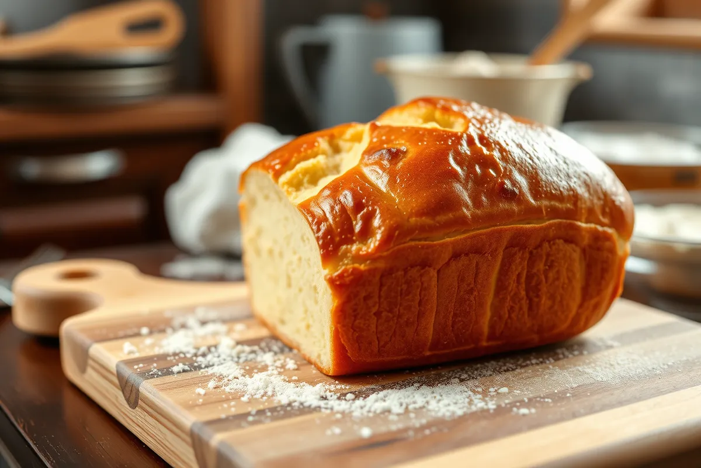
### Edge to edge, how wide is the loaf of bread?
12.7 centimetres.

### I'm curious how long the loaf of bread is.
18.6 centimetres.

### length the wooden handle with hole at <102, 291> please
13.0 centimetres.

